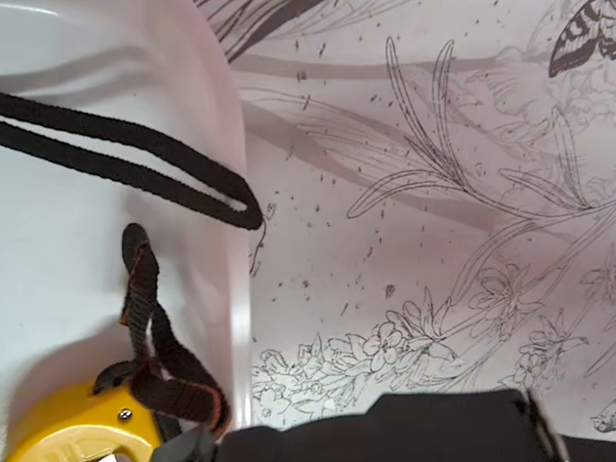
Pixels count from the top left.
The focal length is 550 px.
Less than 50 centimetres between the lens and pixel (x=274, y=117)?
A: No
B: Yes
B: Yes
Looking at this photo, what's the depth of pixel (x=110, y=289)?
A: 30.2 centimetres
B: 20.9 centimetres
B: 20.9 centimetres
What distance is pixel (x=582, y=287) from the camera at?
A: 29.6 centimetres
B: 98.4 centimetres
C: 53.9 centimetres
A: 29.6 centimetres
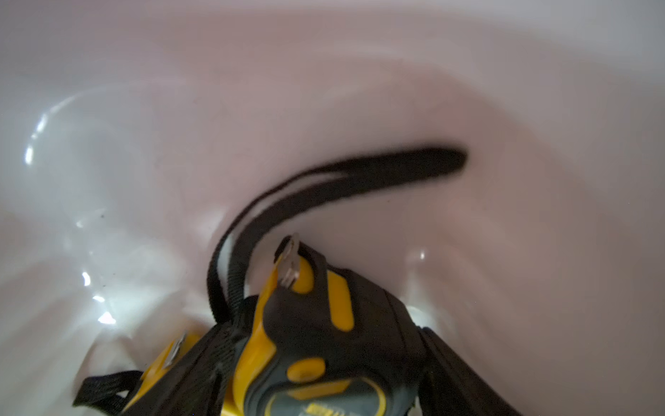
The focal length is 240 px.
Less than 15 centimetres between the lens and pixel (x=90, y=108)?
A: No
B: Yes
B: Yes
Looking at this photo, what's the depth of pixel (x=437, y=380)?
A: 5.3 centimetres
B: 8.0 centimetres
B: 8.0 centimetres
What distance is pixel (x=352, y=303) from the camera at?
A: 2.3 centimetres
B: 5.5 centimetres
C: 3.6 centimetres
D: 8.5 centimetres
D: 8.5 centimetres
